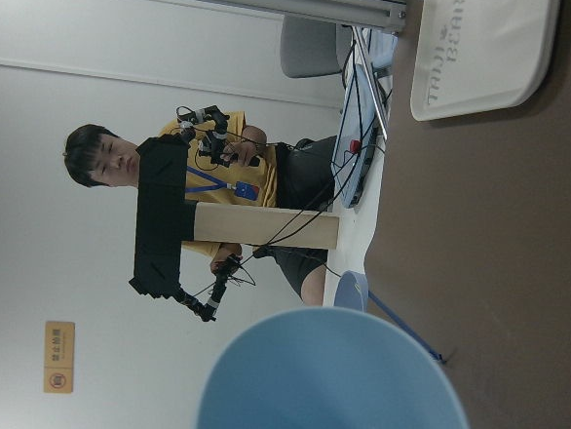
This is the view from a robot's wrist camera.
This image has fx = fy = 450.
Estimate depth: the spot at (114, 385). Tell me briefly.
I'd estimate 2.50 meters.
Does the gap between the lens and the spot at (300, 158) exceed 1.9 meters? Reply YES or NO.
NO
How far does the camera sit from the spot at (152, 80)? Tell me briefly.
It's about 2.36 meters away.
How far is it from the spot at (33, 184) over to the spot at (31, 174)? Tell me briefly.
0.06 meters
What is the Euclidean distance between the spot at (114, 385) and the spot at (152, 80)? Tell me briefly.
I get 1.66 meters.
